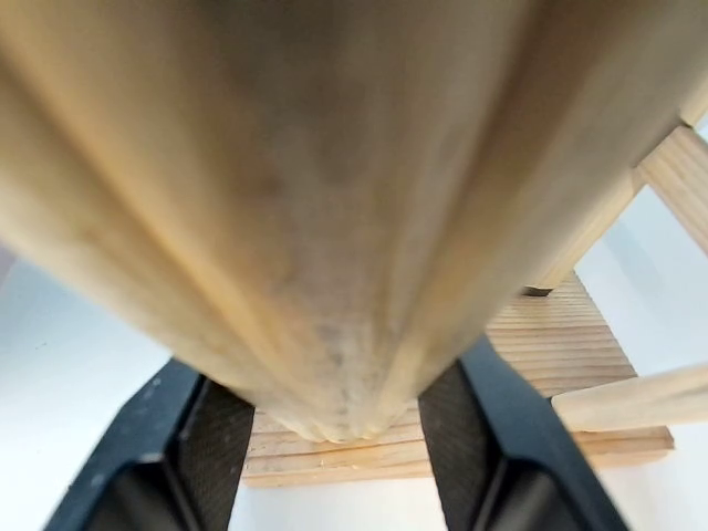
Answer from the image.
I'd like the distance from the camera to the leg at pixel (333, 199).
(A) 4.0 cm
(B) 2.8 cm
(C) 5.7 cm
A
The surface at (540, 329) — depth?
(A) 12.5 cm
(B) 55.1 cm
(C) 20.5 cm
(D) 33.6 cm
C
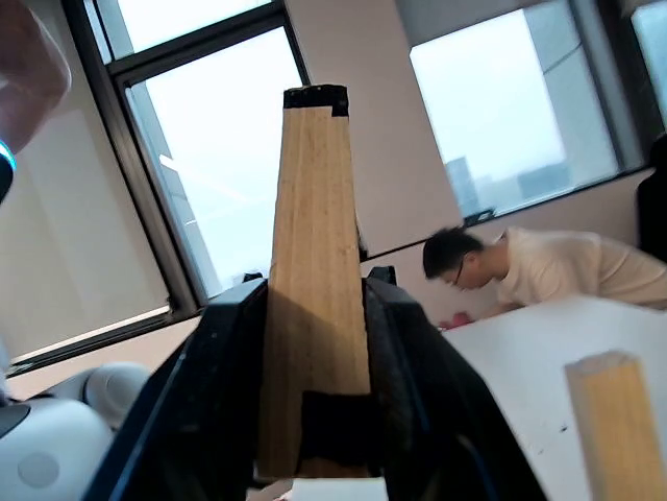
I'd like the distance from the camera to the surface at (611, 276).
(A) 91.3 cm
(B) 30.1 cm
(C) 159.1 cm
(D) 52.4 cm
A
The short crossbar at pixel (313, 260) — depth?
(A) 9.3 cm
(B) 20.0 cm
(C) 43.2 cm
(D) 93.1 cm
A
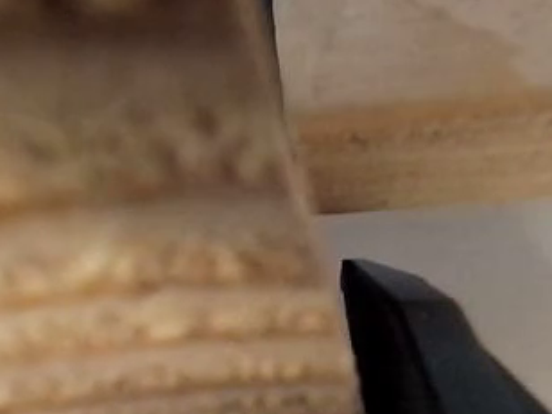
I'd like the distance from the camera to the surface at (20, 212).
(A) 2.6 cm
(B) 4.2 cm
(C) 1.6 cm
B
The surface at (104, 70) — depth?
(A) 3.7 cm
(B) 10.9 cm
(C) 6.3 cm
A
